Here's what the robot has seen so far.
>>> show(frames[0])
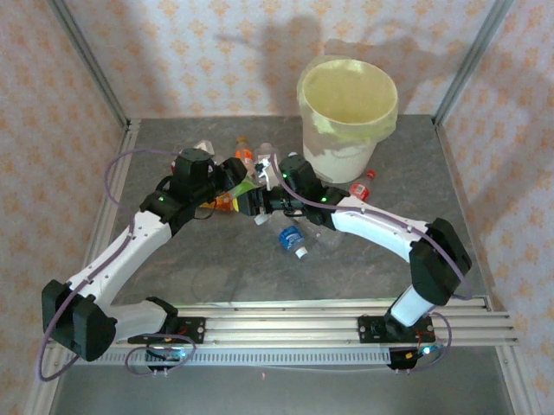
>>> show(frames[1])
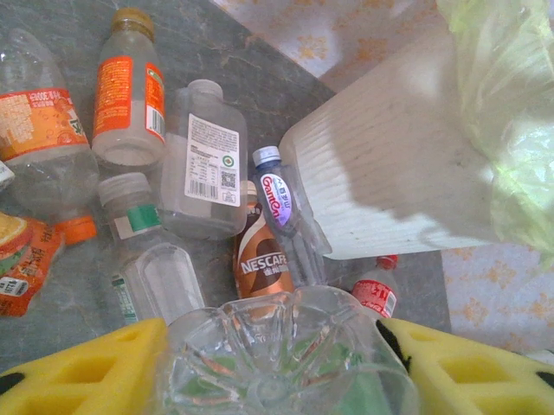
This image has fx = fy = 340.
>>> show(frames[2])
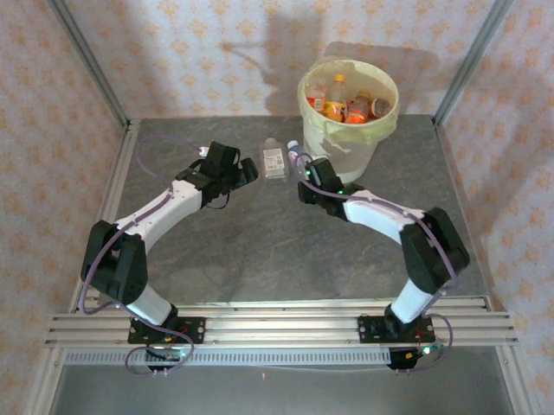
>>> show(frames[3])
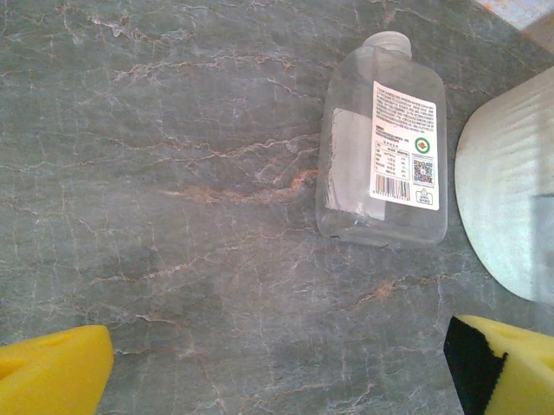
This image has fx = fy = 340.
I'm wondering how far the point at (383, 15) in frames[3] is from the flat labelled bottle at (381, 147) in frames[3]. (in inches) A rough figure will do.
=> 7 inches
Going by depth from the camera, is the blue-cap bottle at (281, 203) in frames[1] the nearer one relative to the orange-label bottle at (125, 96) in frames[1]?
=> No
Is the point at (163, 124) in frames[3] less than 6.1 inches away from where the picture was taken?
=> No
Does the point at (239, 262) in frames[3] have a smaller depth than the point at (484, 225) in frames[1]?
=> Yes
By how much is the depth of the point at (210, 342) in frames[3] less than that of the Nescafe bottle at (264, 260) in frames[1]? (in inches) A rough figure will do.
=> 5 inches
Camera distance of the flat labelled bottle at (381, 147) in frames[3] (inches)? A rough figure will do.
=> 9 inches
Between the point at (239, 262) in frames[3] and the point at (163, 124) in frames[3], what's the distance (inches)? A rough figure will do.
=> 4 inches
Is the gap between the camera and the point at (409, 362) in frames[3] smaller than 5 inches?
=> No
